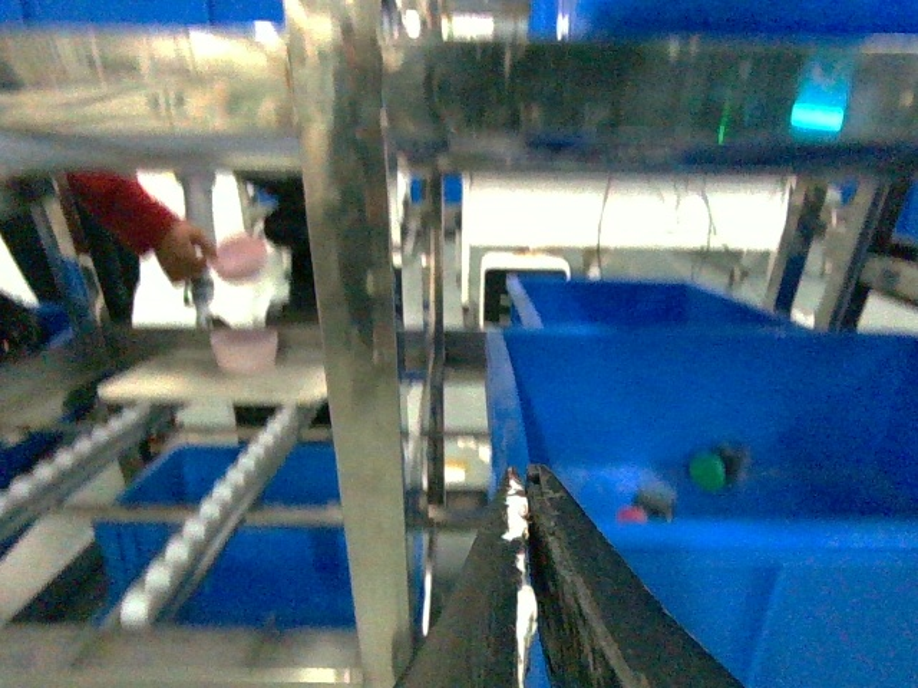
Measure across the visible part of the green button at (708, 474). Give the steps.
Physical span ≈ 4.0 cm
Endpoints: (708, 453), (708, 490)
Span in the image = 490 - 453 = 37 px
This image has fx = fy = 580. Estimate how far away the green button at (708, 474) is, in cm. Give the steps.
Distance = focal length × physical span / span in the image = 580 × 4.0 / 37 = 62.7 cm
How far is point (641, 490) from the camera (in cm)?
57.2
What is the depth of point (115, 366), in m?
1.092
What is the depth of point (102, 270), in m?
1.089
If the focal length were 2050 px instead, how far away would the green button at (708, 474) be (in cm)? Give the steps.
Distance = focal length × physical span / span in the image = 2050 × 4.0 / 37 = 221.6 cm
